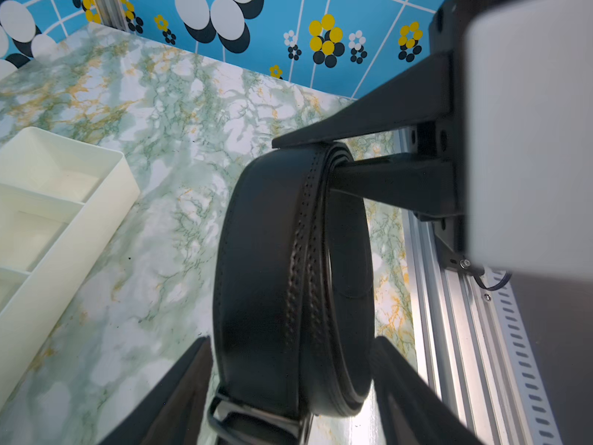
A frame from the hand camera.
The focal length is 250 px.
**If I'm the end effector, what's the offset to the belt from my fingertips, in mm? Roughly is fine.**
3 to the right; 20 up; 7 forward

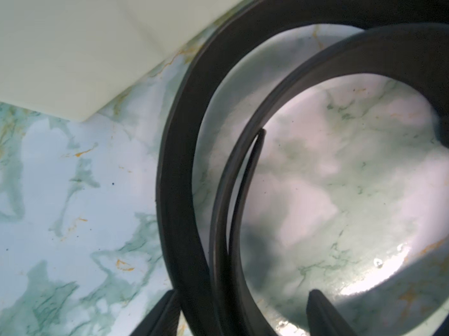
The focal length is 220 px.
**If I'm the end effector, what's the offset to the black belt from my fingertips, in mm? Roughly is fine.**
83 to the right; 96 up; 41 forward

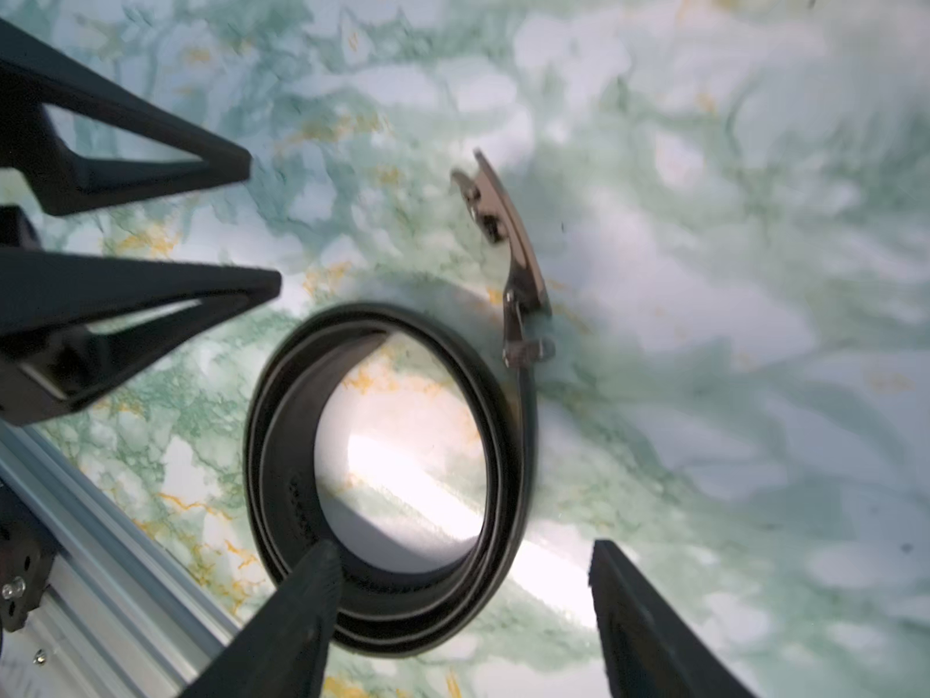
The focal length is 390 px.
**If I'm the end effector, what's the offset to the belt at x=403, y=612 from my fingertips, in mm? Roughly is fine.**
22 to the left; 85 down; 39 forward

